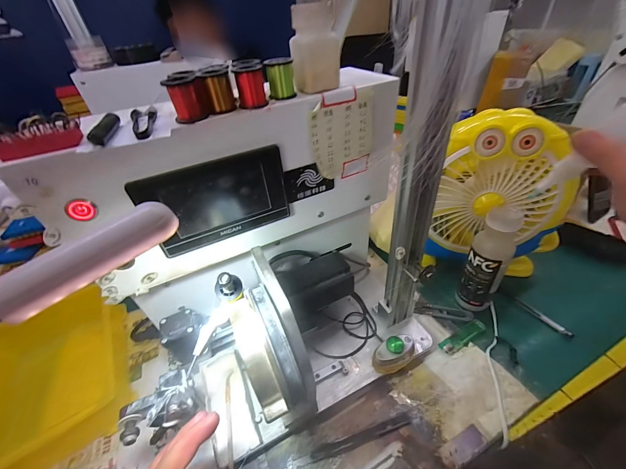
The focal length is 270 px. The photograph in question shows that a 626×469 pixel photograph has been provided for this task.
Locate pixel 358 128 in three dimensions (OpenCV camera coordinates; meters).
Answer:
(0.049, -0.114, 0.293)

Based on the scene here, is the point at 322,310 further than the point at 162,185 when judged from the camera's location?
Yes

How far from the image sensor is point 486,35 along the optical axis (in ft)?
3.30

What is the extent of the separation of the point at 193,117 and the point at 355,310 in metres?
0.36

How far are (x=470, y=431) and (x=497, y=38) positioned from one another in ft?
4.16

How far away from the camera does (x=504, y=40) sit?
100.5 centimetres

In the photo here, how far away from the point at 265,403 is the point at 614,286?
1.990ft

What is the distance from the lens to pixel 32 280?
125 mm

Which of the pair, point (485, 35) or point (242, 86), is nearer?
point (242, 86)

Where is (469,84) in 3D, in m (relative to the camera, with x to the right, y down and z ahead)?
(0.621, -0.596, 1.083)

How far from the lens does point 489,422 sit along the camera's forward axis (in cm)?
32.2

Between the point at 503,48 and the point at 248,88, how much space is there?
4.041ft

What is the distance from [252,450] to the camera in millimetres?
315

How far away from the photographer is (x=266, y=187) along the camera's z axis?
0.28 meters

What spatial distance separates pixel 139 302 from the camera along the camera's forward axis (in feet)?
1.11

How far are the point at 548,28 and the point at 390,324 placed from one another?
146.8 centimetres

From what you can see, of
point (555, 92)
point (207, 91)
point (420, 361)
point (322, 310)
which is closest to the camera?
point (207, 91)

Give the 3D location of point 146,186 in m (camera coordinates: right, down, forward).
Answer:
(-0.143, -0.041, 0.235)

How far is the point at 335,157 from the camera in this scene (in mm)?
300

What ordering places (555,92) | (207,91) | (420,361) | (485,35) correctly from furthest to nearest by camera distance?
(555,92), (485,35), (420,361), (207,91)

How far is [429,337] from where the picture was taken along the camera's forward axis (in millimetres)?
399

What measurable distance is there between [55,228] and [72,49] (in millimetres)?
666

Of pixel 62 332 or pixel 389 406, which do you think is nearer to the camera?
pixel 389 406
